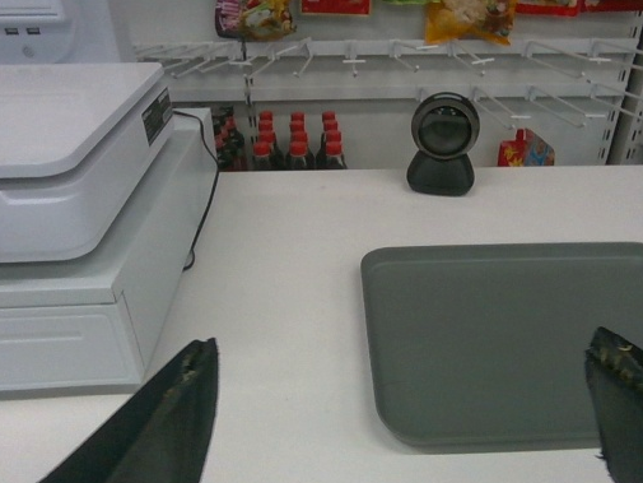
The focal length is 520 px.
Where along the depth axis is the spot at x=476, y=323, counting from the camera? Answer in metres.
0.473 metres
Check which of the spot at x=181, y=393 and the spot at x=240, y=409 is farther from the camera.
the spot at x=240, y=409
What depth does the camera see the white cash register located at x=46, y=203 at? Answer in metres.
0.340 metres
